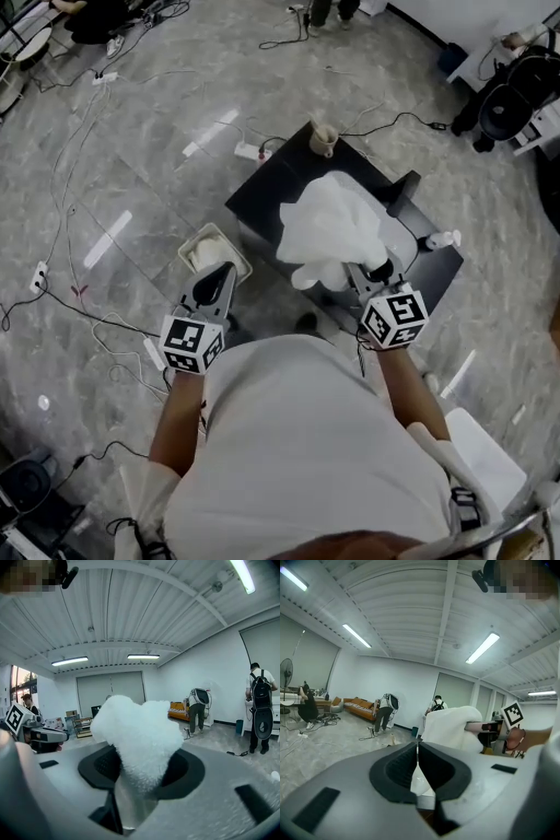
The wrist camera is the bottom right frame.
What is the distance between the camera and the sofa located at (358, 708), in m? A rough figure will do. 2.72 m
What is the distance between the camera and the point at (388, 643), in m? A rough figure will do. 2.49 m
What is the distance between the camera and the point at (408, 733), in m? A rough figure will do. 2.85 m
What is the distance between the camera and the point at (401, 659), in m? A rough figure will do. 3.27 m
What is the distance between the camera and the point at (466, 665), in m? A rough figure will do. 2.68 m
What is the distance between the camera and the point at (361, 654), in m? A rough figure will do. 3.26 m
